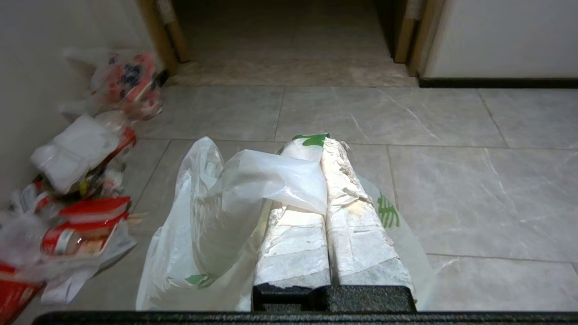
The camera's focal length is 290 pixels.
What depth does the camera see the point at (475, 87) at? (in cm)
About 124.9 centimeters.
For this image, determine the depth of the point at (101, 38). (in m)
Approximately 1.247 meters.
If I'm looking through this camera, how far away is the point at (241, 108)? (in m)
1.253 meters from the camera.
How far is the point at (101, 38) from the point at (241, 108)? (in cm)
roughly 66.1 centimeters
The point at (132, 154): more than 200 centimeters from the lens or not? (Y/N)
N
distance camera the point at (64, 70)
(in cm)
It's roughly 108.8 centimeters from the lens.
